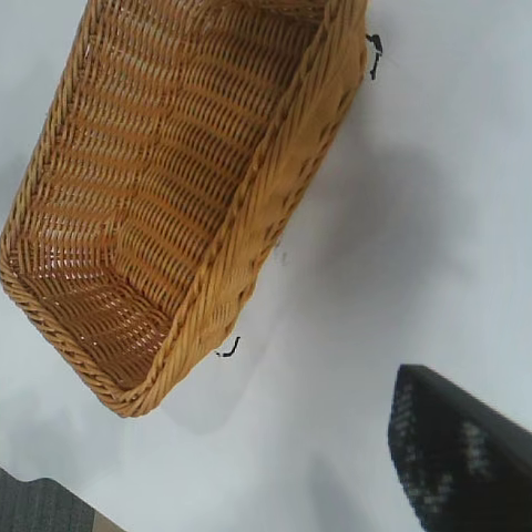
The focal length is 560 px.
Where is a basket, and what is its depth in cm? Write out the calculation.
Position in the image: (198, 110)
Opposite edges: (43, 133), (285, 223)
Apparent size = sqrt((285 - 43)^2 + (223 - 133)^2) = 258 px
Actual size ≈ 17.2 cm
Depth = focal length * actual size / apparent size = 560 * 17.2 / 258 = 37.3 cm
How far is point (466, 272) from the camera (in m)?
0.295
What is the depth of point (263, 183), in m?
0.271
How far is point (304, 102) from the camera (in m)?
0.269
